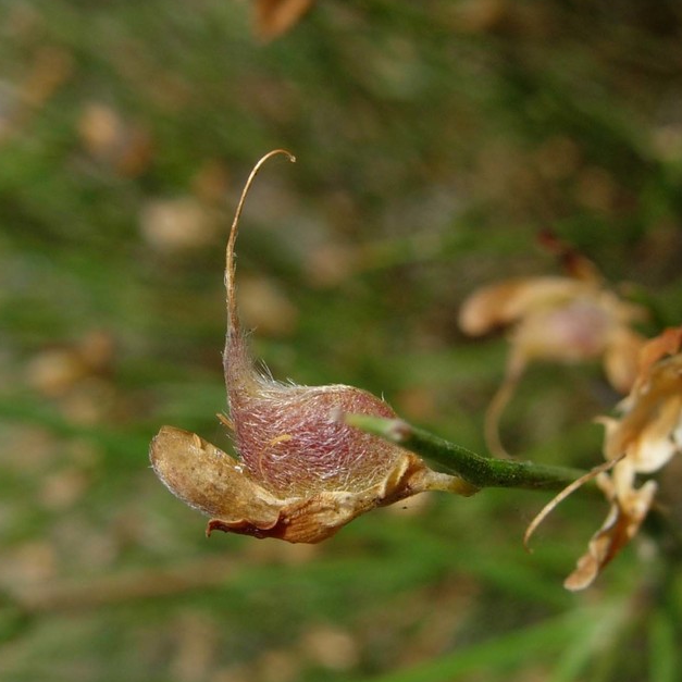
[request] which is nearer, the seed pod at 287,447 or the point at 550,296
(a) the point at 550,296
(b) the seed pod at 287,447
[reply] (b) the seed pod at 287,447
[request] What's the depth to the green stem at 467,458?
(a) 2 inches
(b) 3 inches
[reply] (b) 3 inches
[request] I want to know how far the point at 286,431 is from the camera. Round it.
[reply] 3 inches
[request] How far away does the point at 295,484 sit from the point where this was shot?
(a) 3 inches
(b) 2 inches
[reply] (a) 3 inches
